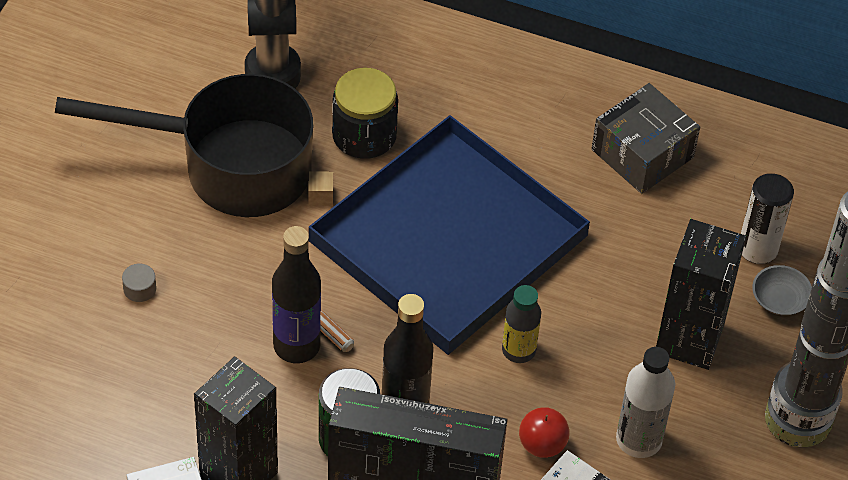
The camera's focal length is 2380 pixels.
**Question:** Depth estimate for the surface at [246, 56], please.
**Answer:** The surface at [246, 56] sits about 3.27 m away.

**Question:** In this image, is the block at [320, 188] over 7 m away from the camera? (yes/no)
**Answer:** no

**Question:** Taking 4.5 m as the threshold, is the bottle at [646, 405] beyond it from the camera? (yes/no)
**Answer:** no

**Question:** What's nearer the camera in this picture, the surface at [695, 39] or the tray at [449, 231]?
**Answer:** That's the tray at [449, 231].

